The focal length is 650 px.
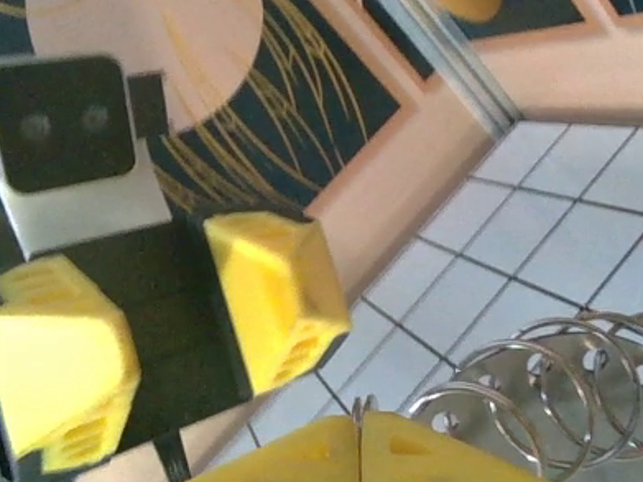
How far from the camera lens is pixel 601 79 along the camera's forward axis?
2.147 feet

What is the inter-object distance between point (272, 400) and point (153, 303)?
1.937ft

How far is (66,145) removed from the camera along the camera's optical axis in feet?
0.69

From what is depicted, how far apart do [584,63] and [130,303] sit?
592 millimetres

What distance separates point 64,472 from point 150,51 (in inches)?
24.73

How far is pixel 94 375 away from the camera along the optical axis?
0.457 ft

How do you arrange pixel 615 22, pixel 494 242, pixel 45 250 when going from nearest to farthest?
pixel 45 250, pixel 615 22, pixel 494 242

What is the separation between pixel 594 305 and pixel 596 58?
10.60 inches

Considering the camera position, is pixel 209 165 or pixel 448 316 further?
pixel 209 165

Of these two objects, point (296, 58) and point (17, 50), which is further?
point (296, 58)

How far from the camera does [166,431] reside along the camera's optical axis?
211 millimetres

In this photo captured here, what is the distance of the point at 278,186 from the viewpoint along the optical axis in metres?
0.80

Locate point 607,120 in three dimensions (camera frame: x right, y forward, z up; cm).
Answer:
(30.3, 67.0, 12.7)

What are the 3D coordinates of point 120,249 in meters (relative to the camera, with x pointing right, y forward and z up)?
(-0.065, 0.214, -0.002)

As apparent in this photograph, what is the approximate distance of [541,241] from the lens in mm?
618

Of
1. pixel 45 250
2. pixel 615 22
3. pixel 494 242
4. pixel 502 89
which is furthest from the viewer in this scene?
pixel 502 89

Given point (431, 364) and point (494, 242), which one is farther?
point (494, 242)

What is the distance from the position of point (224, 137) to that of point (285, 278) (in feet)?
2.06

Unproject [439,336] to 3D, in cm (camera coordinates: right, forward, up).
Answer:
(11.5, 62.9, -9.2)

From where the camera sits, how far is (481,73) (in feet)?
2.69

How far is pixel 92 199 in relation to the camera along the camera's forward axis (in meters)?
0.22

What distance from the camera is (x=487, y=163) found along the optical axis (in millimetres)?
795

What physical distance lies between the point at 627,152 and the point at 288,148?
1.254 ft
